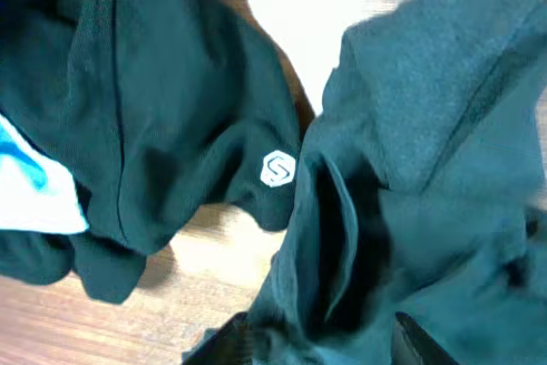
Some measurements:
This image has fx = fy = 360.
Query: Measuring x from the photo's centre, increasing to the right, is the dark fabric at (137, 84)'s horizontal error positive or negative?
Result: negative
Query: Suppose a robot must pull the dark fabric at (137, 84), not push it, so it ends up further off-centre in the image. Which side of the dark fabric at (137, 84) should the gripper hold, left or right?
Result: left
